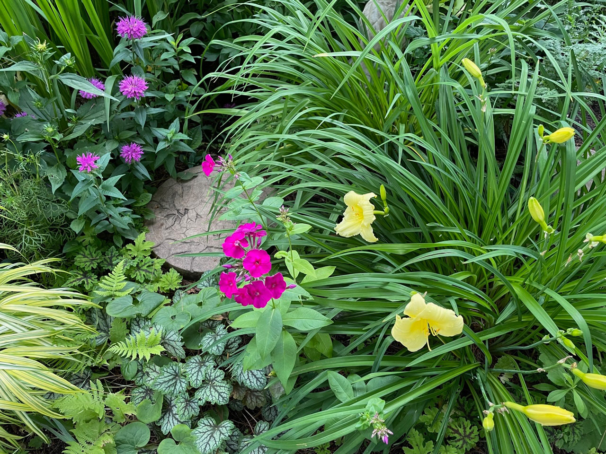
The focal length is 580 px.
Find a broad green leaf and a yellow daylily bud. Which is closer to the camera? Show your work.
Broad green leaf: pixel (284, 356), depth ≈ 86.5 cm
Yellow daylily bud: pixel (543, 413), depth ≈ 68.5 cm
Depths: 68.5 < 86.5
Answer: yellow daylily bud
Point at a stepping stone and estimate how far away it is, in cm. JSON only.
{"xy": [185, 222], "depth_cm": 142.7}
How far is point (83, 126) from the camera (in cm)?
126.7
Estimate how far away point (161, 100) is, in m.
1.397
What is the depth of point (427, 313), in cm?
77.5
